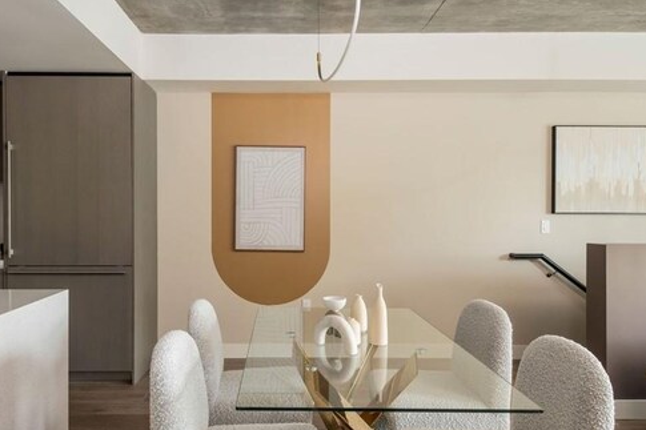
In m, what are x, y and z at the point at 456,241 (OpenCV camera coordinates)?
(1.10, 0.22, 4.29)

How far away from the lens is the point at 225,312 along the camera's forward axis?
414 centimetres

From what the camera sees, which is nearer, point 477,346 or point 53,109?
point 477,346

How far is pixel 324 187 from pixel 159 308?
171 centimetres

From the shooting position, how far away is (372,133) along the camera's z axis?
423 centimetres

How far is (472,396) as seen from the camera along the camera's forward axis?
1.59 m

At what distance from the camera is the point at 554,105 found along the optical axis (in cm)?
430

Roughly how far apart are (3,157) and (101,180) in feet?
2.41

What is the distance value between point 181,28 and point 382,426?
2.96 meters

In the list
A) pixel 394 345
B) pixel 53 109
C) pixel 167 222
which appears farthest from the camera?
pixel 167 222

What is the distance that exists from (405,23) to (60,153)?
2.59m

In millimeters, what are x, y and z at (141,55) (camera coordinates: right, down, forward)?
(-1357, -1196, 3650)

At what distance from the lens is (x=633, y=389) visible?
3.19 meters

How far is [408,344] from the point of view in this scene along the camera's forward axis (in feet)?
7.01

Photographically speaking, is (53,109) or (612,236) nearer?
(53,109)

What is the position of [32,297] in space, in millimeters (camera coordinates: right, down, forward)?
(-1137, 324, 1872)

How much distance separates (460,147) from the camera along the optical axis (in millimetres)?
4278

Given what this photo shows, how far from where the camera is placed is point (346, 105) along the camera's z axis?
4198 millimetres

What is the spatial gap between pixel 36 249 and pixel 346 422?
2.60 m

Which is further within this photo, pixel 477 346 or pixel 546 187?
pixel 546 187

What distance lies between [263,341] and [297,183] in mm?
2170

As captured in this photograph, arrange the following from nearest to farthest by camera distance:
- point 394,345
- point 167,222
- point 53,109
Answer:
point 394,345, point 53,109, point 167,222

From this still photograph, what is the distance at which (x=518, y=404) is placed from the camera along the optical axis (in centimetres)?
151
